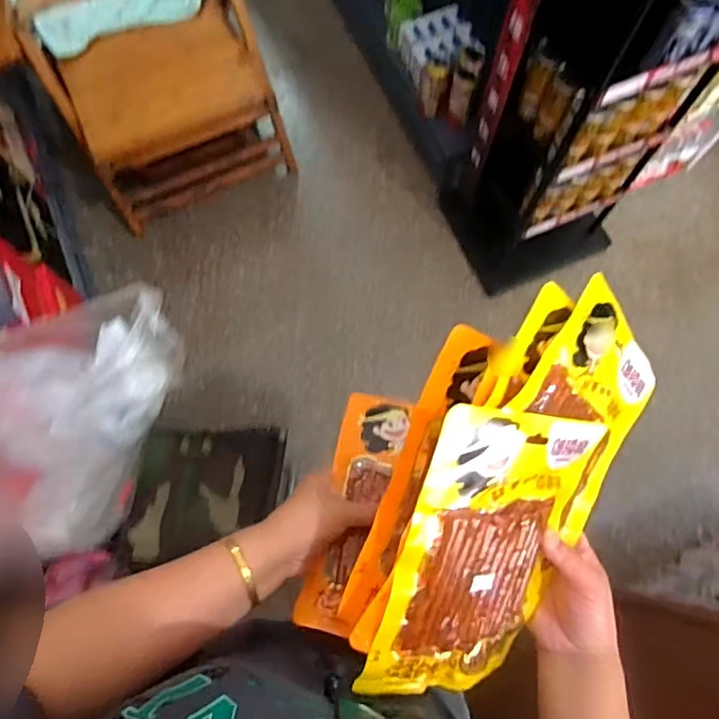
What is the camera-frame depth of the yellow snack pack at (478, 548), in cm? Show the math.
Opposite edges: (518, 412), (420, 692)
Physical size across the view ≈ 21.4 cm
Apparent size = √((518 - 420)² + (692 - 412)²) = 297 px
Focal length ≈ 550 px
Depth = focal length · physical size / apparent size = 550 · 21.4 / 297 = 39.6 cm
